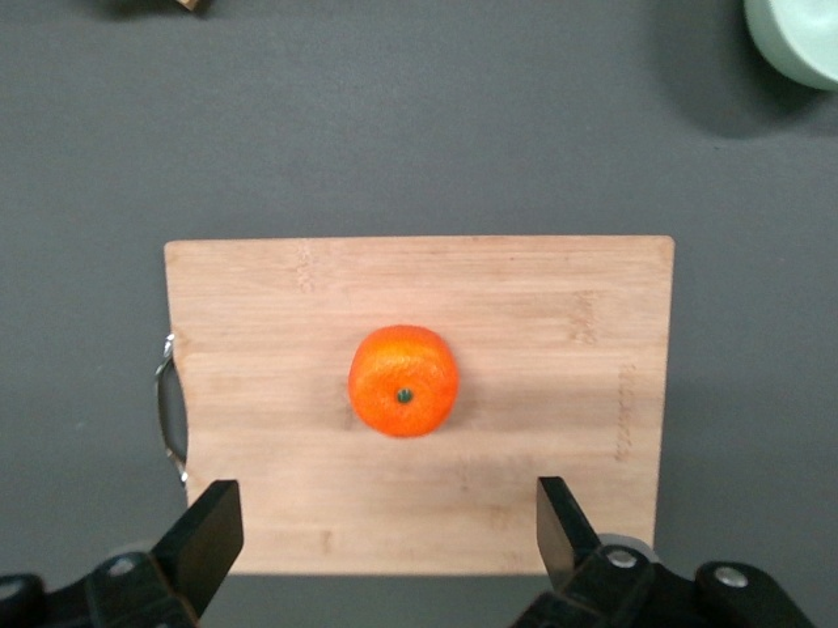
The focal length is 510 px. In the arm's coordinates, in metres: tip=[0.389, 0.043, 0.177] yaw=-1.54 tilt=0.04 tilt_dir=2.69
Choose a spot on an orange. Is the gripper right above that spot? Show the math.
Orange: at (402, 373)
Going straight down, the gripper lands at: (409, 402)
Offset right in the image ≈ -0.003 m
Offset up in the image ≈ 0.016 m
Image right, in the arm's axes = (cos(yaw), sin(yaw)) = (cos(-1.54), sin(-1.54)) = (0.031, -1.000)
Image up, in the arm's axes = (-sin(yaw), cos(yaw)) = (1.000, 0.031)
Move = offset right × image right + offset up × image up = -0.003 × (0.031, -1.000) + 0.016 × (1.000, 0.031) = (0.016, 0.003) m
New position = tip + move = (0.389, 0.043) + (0.016, 0.003) = (0.405, 0.046) m
Distance to move = √(0.016² + 0.003²) = 0.016 m
Lined up (within 0.02 m)? 0.016 < 0.02, so yes
